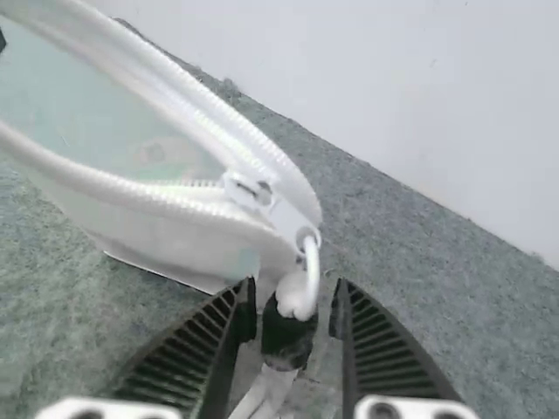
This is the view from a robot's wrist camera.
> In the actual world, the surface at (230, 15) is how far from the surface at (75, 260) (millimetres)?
366 millimetres
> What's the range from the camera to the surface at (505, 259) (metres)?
0.383 metres
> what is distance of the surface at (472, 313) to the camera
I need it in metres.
0.324 metres
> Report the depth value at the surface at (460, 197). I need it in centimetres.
42.7 centimetres
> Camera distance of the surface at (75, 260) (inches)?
10.8 inches
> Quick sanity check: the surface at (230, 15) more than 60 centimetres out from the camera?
no
